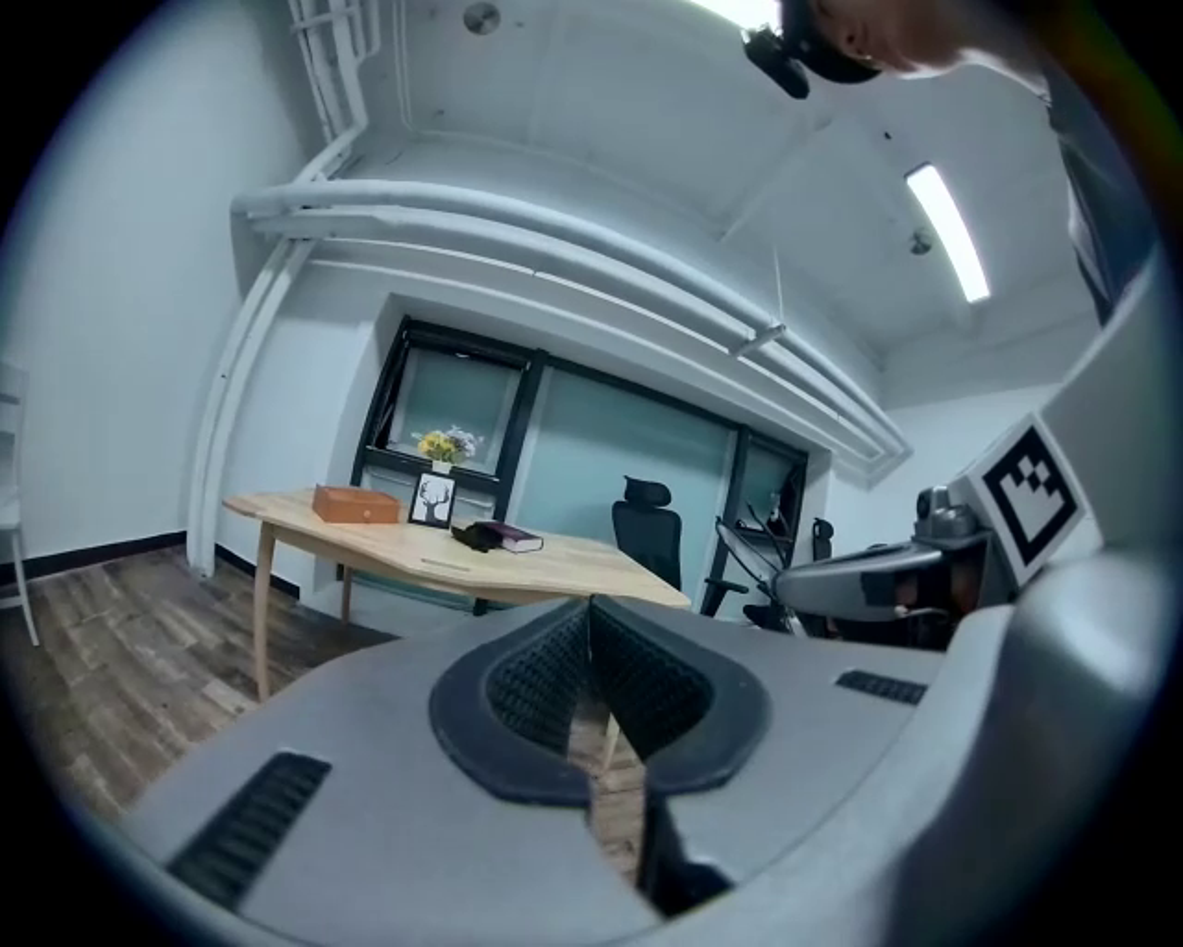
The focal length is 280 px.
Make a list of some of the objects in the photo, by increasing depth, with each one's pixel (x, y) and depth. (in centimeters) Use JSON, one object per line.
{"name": "brown wooden box", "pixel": [333, 504], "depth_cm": 61.9}
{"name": "dark red book", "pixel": [512, 539], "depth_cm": 90.8}
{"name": "framed deer picture", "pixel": [433, 500], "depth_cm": 95.4}
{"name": "yellow flower bouquet", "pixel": [453, 446], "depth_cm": 105.1}
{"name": "black office chair", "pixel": [647, 531], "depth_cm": 150.8}
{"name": "black office chair", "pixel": [821, 531], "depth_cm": 185.9}

